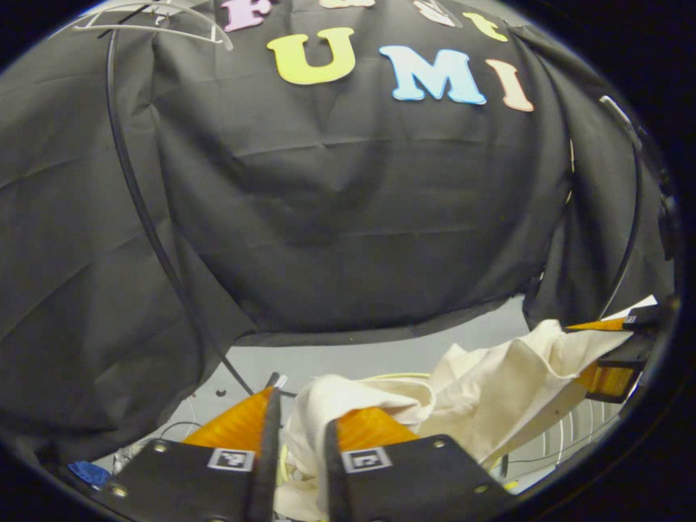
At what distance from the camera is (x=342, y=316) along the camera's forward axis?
0.905 metres

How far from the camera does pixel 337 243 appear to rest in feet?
2.565

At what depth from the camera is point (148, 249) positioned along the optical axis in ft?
2.086

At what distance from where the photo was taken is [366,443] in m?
0.087

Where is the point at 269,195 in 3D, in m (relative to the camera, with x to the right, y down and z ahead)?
(-0.228, -0.225, 0.716)

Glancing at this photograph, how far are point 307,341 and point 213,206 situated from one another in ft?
2.118

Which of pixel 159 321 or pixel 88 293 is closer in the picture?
pixel 88 293

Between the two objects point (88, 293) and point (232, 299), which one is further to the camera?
point (232, 299)

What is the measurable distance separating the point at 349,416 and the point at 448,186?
2.449 ft

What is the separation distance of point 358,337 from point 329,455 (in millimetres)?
848

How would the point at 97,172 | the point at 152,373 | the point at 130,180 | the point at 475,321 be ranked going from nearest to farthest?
1. the point at 130,180
2. the point at 97,172
3. the point at 152,373
4. the point at 475,321

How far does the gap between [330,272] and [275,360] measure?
41.9 cm

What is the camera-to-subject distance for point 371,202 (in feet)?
2.394

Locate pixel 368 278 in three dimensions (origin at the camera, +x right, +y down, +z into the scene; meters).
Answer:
(0.068, 0.065, 0.833)

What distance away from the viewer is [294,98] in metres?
0.596

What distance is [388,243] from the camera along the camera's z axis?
781mm

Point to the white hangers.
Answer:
[146, 22]

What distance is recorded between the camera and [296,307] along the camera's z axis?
89.0 cm
